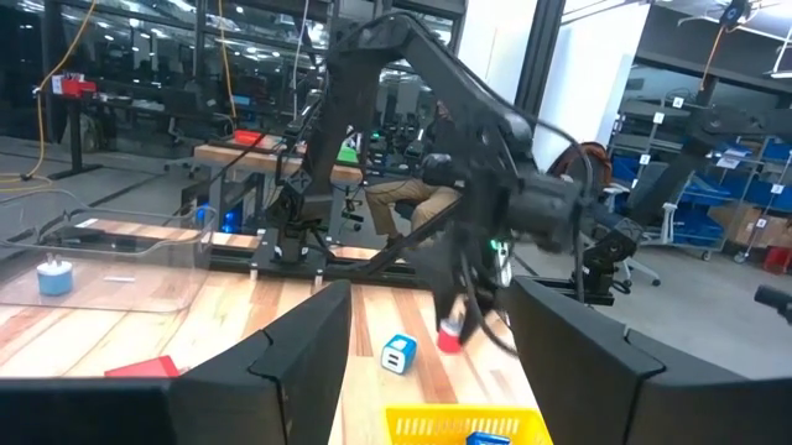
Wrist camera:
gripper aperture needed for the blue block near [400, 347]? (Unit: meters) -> 0.038 m
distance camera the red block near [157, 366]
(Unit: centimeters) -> 38.8 cm
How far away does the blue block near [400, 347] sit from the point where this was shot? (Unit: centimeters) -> 48.9 cm
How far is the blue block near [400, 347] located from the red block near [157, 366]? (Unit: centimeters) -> 25.9 cm
